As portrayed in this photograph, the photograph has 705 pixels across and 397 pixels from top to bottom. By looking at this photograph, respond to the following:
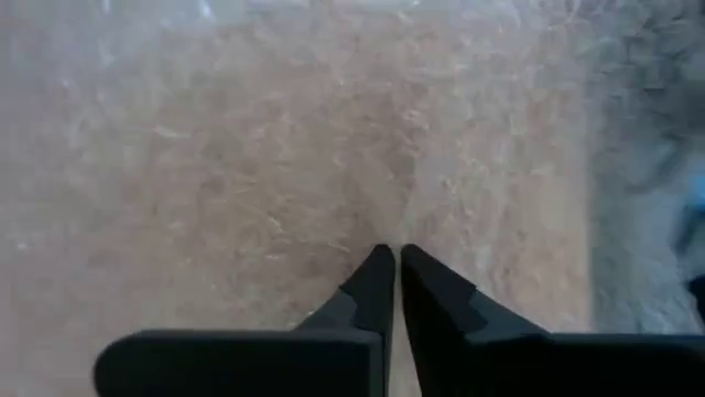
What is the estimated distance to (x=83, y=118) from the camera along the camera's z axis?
0.358 ft

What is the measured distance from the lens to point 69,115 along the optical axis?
0.108 m

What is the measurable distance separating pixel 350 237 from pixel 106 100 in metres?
0.089

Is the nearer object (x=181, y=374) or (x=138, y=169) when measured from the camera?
(x=181, y=374)

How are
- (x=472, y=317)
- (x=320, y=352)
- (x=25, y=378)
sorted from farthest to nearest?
(x=25, y=378) → (x=472, y=317) → (x=320, y=352)

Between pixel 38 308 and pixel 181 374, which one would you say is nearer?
pixel 181 374

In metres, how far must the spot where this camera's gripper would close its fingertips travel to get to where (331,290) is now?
0.022

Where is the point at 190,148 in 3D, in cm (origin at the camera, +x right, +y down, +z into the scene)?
(-5.4, -1.8, 11.6)

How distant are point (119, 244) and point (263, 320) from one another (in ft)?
0.165

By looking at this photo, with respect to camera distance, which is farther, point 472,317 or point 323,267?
point 323,267

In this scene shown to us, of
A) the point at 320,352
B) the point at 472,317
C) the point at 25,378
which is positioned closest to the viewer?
the point at 320,352

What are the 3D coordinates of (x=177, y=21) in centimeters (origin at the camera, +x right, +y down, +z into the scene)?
(-5.9, -6.0, 11.7)

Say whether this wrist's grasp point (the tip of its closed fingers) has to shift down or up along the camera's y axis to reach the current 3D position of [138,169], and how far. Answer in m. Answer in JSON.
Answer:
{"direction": "up", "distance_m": 0.030}

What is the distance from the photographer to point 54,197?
10.7cm

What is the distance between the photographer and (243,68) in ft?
0.390

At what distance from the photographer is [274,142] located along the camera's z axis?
11.9 cm

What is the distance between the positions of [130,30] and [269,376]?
0.407 ft

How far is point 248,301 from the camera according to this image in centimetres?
11.5

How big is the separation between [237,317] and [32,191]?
0.235ft

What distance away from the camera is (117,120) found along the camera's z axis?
11.3cm

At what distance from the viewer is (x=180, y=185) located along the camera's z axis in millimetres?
115

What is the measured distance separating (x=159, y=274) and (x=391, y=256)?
0.072 metres

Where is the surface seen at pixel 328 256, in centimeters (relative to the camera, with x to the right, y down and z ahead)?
(-0.9, 1.8, 11.9)

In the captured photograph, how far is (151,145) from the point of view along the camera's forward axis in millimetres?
114

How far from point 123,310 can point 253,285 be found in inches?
1.53

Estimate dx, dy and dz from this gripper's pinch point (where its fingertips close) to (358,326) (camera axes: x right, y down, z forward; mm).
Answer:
(-10, 2, -48)
